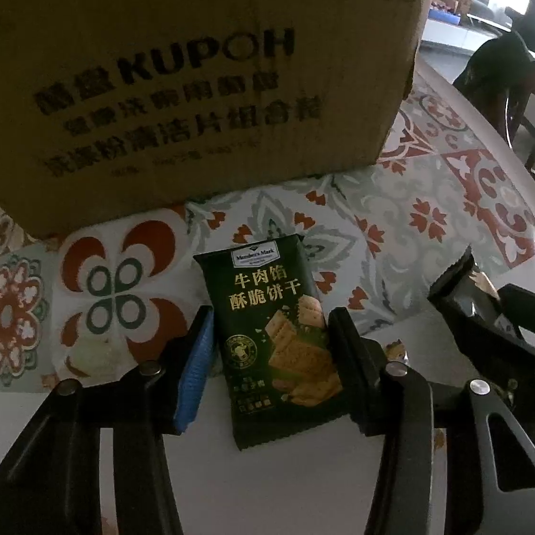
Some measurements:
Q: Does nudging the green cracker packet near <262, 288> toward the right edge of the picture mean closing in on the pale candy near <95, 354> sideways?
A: No
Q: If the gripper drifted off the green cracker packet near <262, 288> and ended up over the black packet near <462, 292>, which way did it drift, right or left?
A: Right
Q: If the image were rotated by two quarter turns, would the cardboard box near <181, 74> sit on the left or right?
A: Right
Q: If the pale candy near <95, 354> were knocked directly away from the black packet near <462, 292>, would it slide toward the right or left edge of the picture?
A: Left
